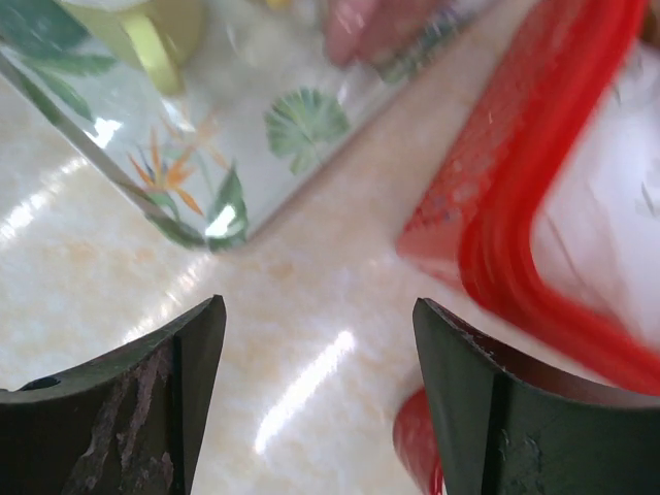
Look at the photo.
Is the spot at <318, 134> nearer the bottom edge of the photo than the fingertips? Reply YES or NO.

NO.

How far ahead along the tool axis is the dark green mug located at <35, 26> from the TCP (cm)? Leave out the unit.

21.5

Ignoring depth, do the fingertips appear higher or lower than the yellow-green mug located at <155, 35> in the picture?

Lower.

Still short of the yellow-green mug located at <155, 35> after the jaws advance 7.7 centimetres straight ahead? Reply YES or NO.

YES.

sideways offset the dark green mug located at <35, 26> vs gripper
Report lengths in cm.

left by 19.8

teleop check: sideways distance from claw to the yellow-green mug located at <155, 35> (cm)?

left by 9.5

